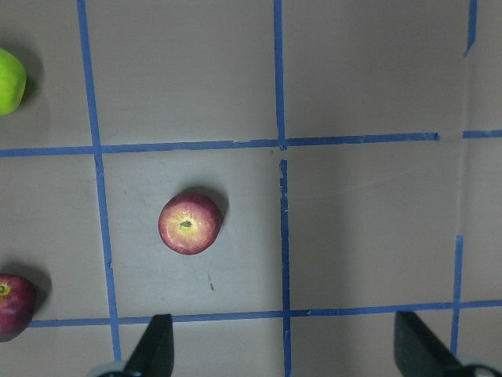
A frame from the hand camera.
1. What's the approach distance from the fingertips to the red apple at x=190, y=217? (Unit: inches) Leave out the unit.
10.4
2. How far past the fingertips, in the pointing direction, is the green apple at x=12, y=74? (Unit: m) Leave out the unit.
0.263
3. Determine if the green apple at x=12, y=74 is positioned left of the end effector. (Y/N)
Y.
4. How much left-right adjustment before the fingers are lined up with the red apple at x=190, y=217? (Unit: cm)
left 8.7
